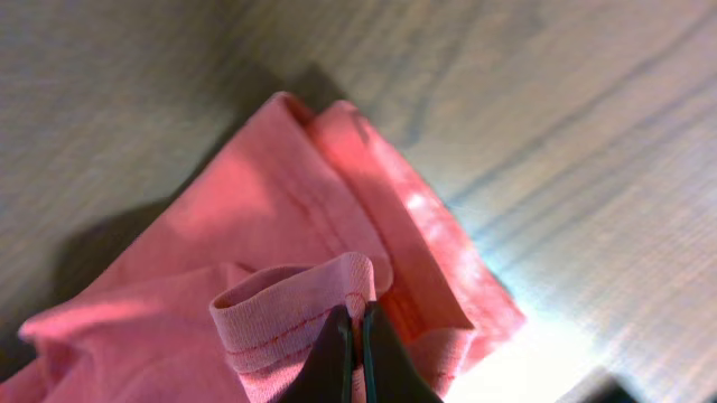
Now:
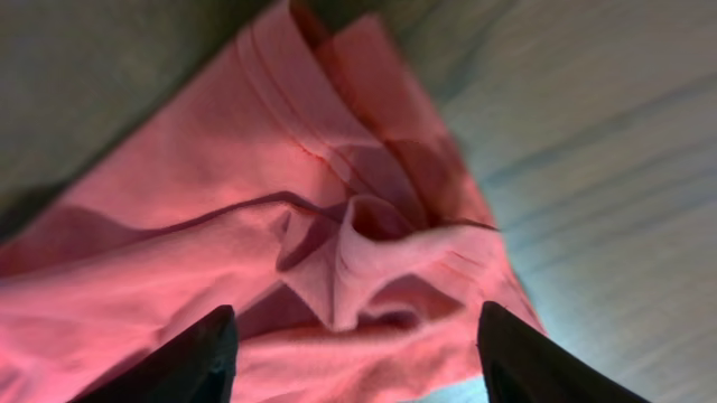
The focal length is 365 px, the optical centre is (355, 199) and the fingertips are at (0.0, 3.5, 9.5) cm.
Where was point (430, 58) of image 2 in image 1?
[391, 119]
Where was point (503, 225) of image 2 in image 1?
[472, 234]
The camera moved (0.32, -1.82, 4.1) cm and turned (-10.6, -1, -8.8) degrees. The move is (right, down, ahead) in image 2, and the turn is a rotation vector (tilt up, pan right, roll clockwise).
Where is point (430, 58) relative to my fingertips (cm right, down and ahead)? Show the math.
In image 1: (391, 119)
Lens distortion: small, but there's too little parallax to triangulate reliably
Estimated depth ≈ 11.7 cm
Right of the camera = (x − centre x) × depth / focal length = (430 − 355) × 11.7 / 365 = 2.4 cm
Down from the camera = (y − centre y) × depth / focal length = (58 − 199) × 11.7 / 365 = -4.5 cm
Offset = (right, down, depth) − fingertips = (2.4, -4.5, 11.7) − (0.0, 3.5, 9.5) = (2.4, -8.0, 2.2) cm
Between the fingers? no
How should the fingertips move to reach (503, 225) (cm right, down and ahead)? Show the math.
In image 1: (472, 234)
Lens distortion: small
With the camera's turn undone = (472, 234) rotated by (10.6, 1, 8.8) degrees = (477, 185)
Parallax in y = 185 − 225 = -40 px
Pixels from centre = 185 − 199 = -14 px
Depth = (focal length × move down − pixels from centre × move ahead) / parallax = (365 × (-1.82) − (-14) × 4.1) / (-40) = (-664.3 − (-57.4)) / (-40) = -606.9 / (-40) = 15.2 cm
Right of the camera = (x − centre x) × depth / focal length = (503 − 355) × 15.2 / 365 = 6.2 cm
Down from the camera = (y − centre y) × depth / focal length = (225 − 199) × 15.2 / 365 = 1.1 cm
Offset = (right, down, depth) − fingertips = (6.2, 1.1, 15.2) − (0.0, 3.5, 9.5) = (6.2, -2.4, 5.7) cm
Between the fingers? no
